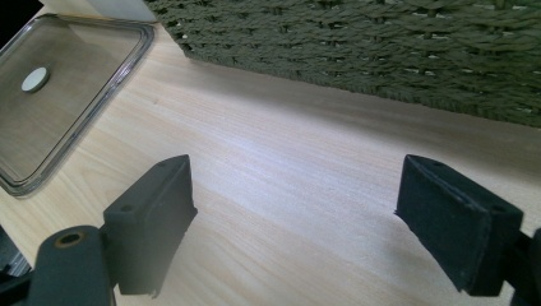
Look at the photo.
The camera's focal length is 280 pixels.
From the camera's viewpoint, the farther of pixel (x=368, y=214) and pixel (x=453, y=191) is pixel (x=368, y=214).
The 3D distance between pixel (x=183, y=240) and the counter @ (x=281, y=166) comes to 7.3 cm.
The counter @ (x=281, y=166) appears at a camera distance of 16.3 cm.
